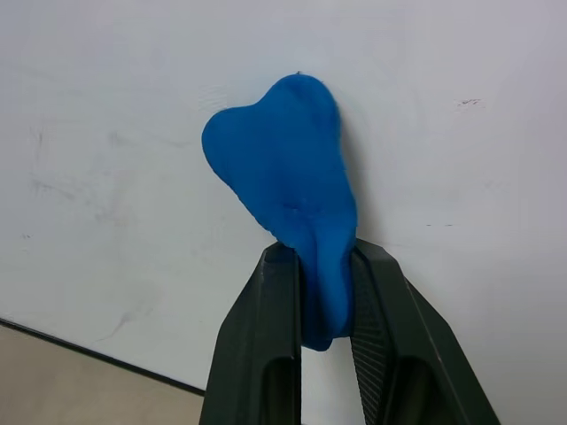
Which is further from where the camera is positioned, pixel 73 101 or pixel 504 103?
pixel 73 101

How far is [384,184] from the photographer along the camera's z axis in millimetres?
105

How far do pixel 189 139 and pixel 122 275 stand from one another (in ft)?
0.210

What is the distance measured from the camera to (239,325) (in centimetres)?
6.7

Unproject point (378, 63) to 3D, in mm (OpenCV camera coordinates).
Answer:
(26, -39, 91)

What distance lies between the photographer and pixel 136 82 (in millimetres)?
105

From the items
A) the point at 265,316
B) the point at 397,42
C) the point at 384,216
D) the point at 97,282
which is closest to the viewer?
the point at 265,316

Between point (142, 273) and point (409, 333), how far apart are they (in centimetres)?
10.5

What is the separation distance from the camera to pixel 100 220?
5.09 inches

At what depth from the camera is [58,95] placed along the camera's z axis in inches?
4.37

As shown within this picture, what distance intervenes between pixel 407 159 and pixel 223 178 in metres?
0.053

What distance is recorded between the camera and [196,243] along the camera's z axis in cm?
12.4

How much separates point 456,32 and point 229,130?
0.201ft

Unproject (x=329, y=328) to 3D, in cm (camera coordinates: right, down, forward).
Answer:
(1.2, 2.8, 8.3)

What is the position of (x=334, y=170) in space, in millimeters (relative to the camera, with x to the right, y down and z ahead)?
(14, -11, 89)

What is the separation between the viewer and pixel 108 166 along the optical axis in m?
0.121

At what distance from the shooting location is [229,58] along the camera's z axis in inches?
3.83

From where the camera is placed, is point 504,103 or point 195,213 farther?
point 195,213

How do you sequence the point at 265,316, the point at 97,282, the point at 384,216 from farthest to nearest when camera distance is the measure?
the point at 97,282 → the point at 384,216 → the point at 265,316

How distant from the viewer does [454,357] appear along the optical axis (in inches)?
2.43

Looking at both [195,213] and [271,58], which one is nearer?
[271,58]

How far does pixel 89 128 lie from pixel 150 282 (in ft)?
0.199
